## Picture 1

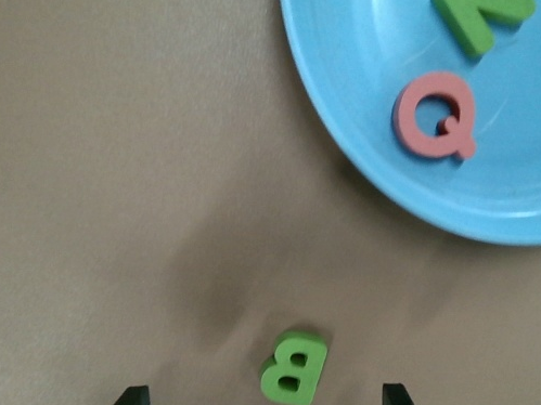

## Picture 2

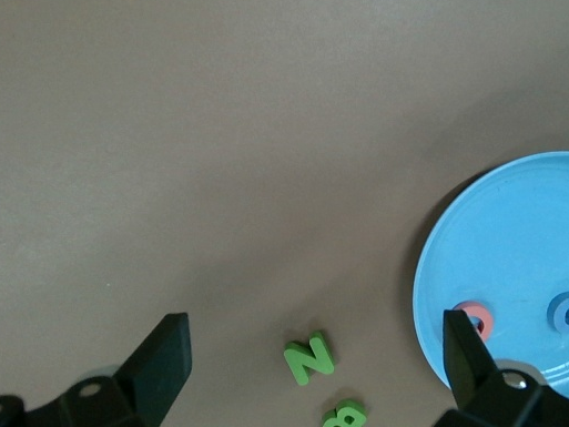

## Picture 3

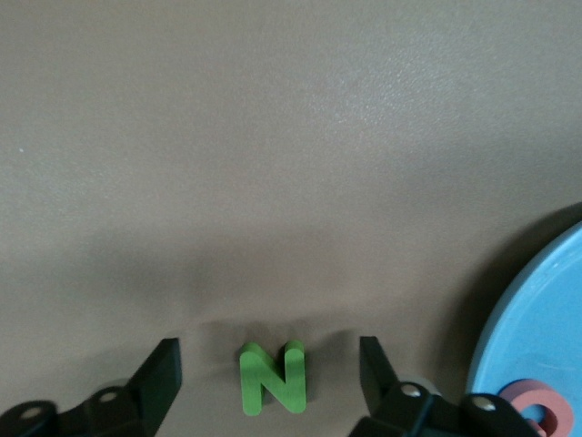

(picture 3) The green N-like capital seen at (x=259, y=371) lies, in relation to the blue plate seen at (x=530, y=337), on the left side of it in the image.
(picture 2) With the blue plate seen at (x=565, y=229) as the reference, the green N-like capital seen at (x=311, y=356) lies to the left in the picture.
